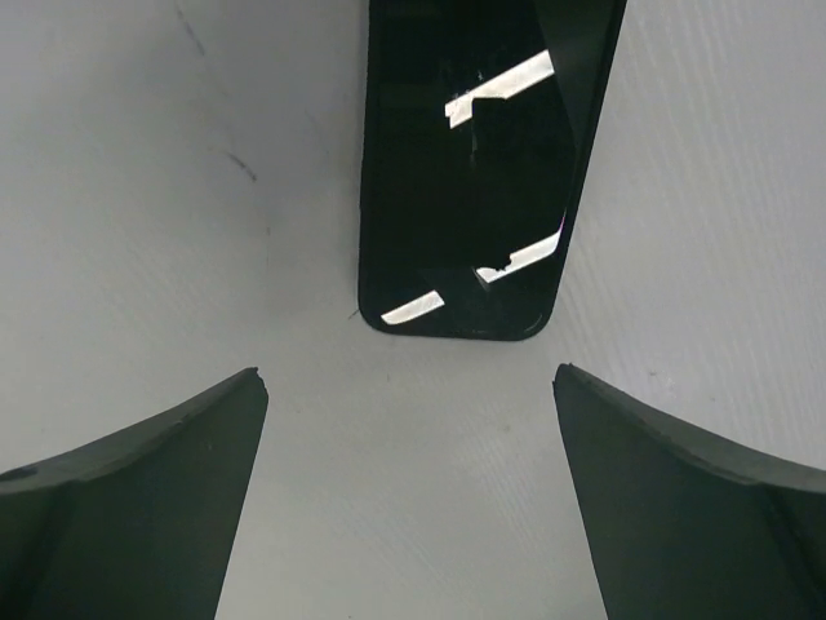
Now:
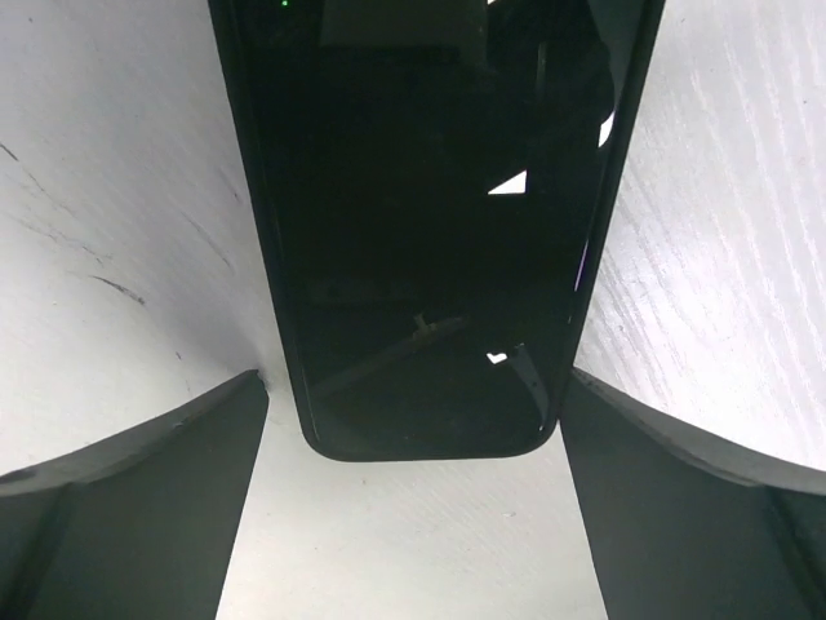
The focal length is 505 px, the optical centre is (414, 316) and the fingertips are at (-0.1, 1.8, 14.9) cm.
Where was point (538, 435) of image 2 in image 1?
[538, 319]
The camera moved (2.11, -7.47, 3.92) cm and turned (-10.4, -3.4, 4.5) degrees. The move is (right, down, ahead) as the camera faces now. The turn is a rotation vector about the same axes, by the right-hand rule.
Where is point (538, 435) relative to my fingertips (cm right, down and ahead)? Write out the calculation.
Match in image 1: (538, 319)
Lens distortion: small
Without the rotation = (538, 319) rotated by (10.4, 3.4, -4.5) degrees = (569, 214)
Shift in y = 214 - 435 = -221 px
Pixels from centre = 214 - 316 = -102 px
Depth = (focal length · move down - pixels from centre · move ahead) / shift = (505 · (-7.47) - (-102) · 3.92) / (-221) = (-3772.35 - (-399.84)) / (-221) = -3372.51 / (-221) = 15.3 cm
Right of the camera = (x - centre x) · depth / focal length = (538 - 414) · 15.3 / 505 = 3.8 cm
Down from the camera = (y - centre y) · depth / focal length = (435 - 316) · 15.3 / 505 = 3.6 cm
From the fingertips = (right, down, depth) - fingertips = (3.8, 3.6, 15.3) - (-0.1, 1.8, 14.9) = (3.9, 1.8, 0.4) cm
If I closed now, would that point be between the fingertips? maybe
